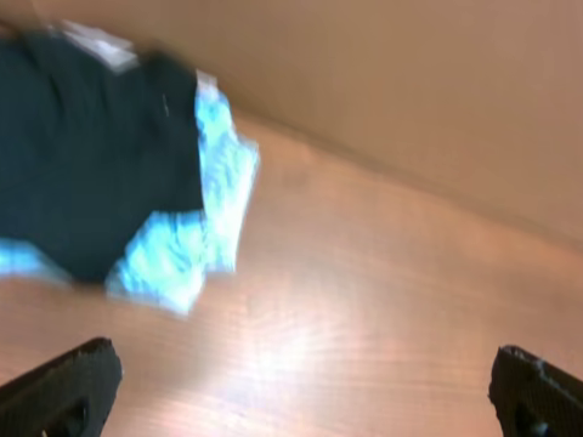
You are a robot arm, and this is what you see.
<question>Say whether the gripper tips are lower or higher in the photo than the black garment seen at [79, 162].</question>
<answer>lower</answer>
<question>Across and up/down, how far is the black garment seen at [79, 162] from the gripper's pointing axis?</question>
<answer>left 0.195 m, down 0.032 m</answer>
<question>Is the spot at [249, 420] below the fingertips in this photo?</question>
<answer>yes</answer>
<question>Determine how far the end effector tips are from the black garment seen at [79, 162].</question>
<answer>0.321 m</answer>
